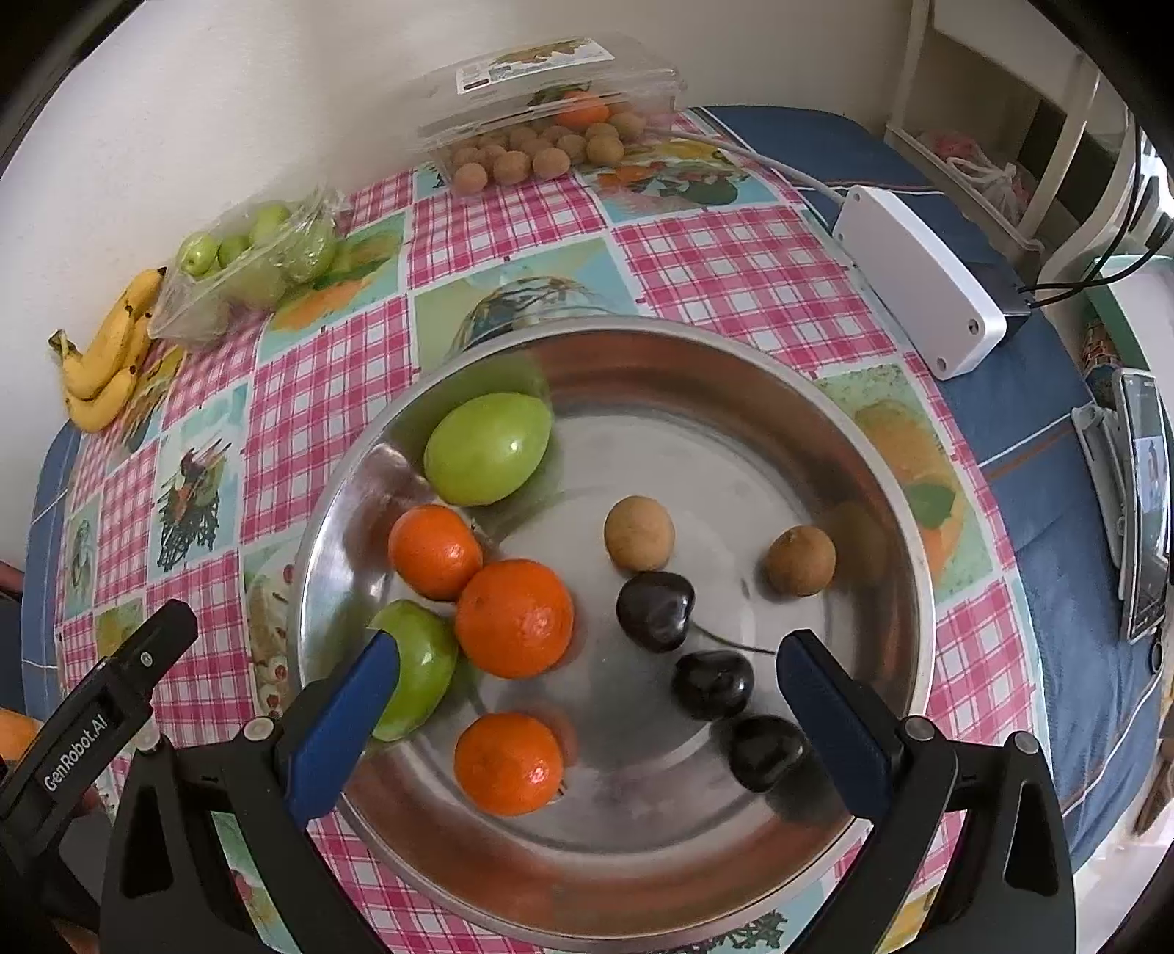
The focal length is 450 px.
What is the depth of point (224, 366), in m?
0.245
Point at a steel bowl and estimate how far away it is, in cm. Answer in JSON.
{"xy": [654, 849], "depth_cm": 13.1}
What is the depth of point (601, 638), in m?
0.163
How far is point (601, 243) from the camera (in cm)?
22.6
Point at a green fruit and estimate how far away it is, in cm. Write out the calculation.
Position in the image: (486, 448)
Edges: (439, 495), (536, 398)
Apparent size = sqrt((536 - 439)^2 + (495 - 398)^2) = 137 px
True size: about 5.2 cm
Distance = focal length * true size / apparent size = 450 * 5.2 / 137 = 17.1 cm
